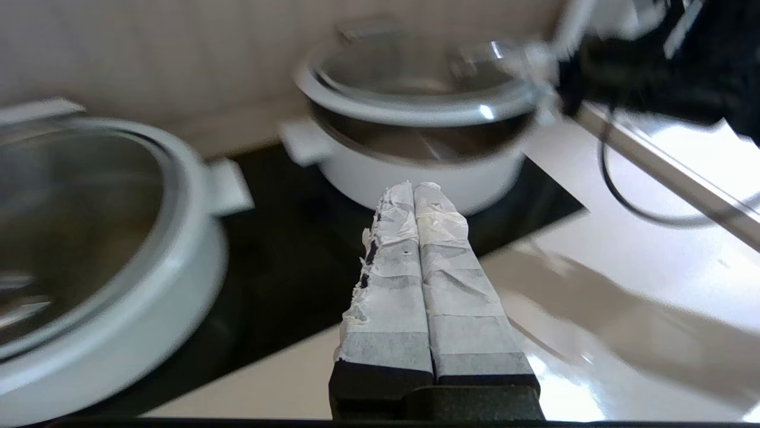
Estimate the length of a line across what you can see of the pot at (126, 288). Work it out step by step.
Physical size ≈ 30.8 cm
Edge pixels: (126, 121), (126, 386)
Size in pixels = 386 − 121 = 265 px
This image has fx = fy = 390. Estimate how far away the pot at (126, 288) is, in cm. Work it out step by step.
Depth = focal length × physical size / size in pixels = 390 × 30.8 / 265 = 45.3 cm
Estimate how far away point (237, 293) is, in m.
0.467
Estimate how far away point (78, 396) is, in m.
0.349
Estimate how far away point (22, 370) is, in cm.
28.6
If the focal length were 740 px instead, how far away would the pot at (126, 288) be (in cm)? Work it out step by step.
Depth = focal length × physical size / size in pixels = 740 × 30.8 / 265 = 86.0 cm
